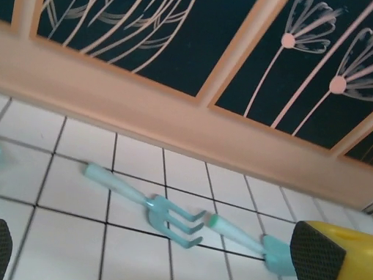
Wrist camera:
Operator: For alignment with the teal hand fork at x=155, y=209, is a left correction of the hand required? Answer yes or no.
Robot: no
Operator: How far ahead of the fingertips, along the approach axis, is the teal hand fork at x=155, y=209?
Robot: 28.3 centimetres.
